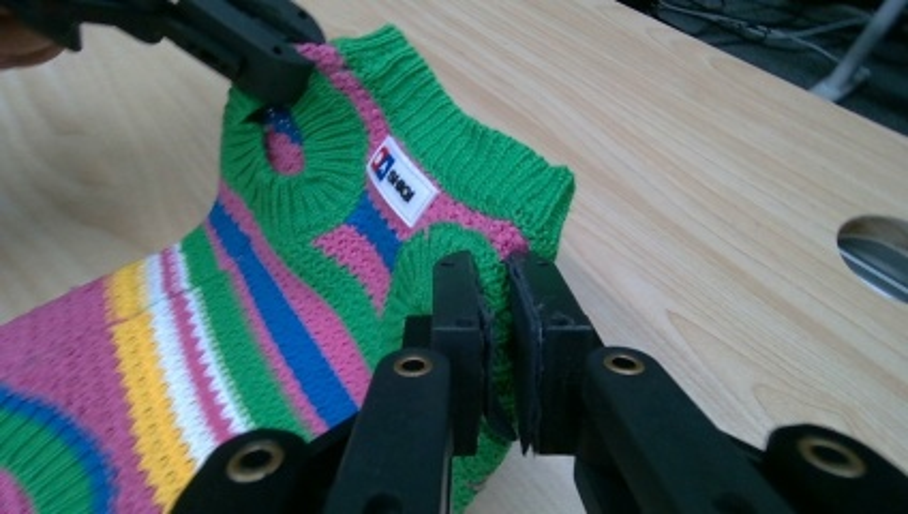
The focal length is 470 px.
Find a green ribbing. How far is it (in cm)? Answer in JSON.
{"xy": [255, 388], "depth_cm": 16.7}
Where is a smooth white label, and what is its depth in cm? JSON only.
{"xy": [405, 187], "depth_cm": 14.8}
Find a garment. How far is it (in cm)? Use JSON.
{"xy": [228, 337], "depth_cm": 17.9}
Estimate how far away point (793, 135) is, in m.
0.24
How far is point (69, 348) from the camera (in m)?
0.18
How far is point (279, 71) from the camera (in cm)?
14.3
